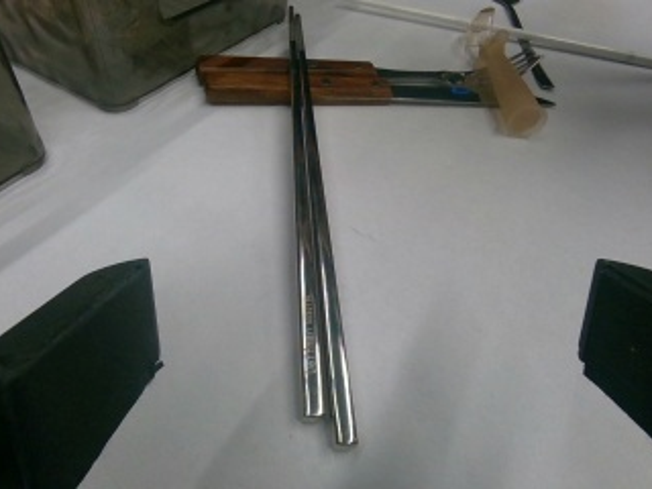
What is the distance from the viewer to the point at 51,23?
7.38 inches

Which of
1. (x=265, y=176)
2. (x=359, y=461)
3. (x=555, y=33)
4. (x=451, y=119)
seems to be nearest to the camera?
(x=359, y=461)

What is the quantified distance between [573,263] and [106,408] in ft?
0.600

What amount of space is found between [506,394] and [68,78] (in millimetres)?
230

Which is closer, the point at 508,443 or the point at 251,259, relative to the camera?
the point at 508,443

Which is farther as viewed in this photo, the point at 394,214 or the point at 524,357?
the point at 394,214

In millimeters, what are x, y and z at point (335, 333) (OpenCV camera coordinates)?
(3, 29, 144)

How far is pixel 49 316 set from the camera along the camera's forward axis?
0.067 metres

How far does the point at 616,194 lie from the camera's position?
222 millimetres

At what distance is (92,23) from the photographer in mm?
179

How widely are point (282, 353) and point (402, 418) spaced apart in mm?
43

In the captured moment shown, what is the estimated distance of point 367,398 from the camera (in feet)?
0.454

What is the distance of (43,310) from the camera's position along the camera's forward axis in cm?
6.8

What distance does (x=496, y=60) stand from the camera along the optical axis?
0.872ft

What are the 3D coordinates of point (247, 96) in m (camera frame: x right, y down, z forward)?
(-0.039, -0.074, 0.223)

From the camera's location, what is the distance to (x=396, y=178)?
8.14 inches

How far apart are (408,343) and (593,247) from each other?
0.106 m

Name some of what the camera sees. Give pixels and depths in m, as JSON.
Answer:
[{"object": "chopsticks", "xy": [320, 253], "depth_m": 0.163}]
